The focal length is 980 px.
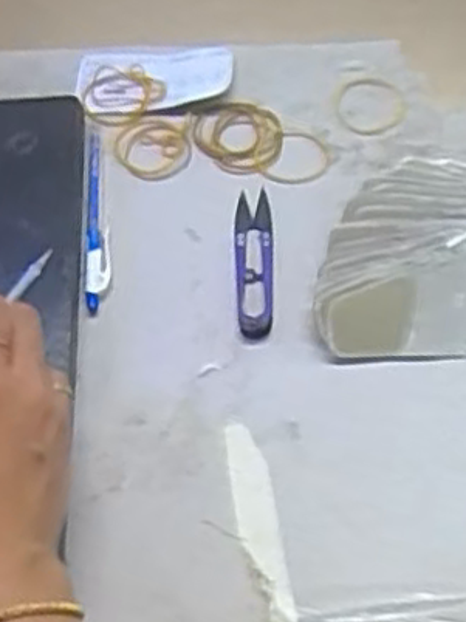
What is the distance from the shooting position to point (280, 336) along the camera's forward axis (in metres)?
0.536

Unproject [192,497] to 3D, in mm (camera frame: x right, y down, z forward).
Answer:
(-20, 93, 490)

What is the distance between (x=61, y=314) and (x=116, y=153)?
0.136m

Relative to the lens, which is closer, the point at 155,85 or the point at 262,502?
the point at 262,502

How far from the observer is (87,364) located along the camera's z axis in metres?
0.530

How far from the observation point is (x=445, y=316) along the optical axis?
51.9cm

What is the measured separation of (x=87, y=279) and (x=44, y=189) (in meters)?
0.064

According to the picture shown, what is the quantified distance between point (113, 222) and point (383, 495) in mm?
226

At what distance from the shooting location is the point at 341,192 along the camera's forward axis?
0.578 m

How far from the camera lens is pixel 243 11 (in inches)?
27.20

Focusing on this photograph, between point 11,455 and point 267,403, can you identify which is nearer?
point 11,455

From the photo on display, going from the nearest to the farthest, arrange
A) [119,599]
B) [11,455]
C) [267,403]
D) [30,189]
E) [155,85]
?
[11,455]
[119,599]
[267,403]
[30,189]
[155,85]

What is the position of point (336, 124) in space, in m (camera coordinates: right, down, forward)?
(0.065, -0.117, 0.615)

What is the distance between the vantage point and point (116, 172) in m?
0.603

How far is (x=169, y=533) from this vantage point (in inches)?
18.96

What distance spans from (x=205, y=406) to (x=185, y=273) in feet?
0.281

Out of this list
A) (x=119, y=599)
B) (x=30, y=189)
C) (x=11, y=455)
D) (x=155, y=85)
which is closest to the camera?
(x=11, y=455)

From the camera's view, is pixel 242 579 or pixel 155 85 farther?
pixel 155 85

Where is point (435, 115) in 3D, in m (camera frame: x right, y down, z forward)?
(0.125, -0.121, 0.608)

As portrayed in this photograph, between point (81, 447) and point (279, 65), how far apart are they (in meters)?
0.297

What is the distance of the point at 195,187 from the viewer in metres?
0.593

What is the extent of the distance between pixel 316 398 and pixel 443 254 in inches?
3.96

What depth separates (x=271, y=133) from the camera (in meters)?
0.612
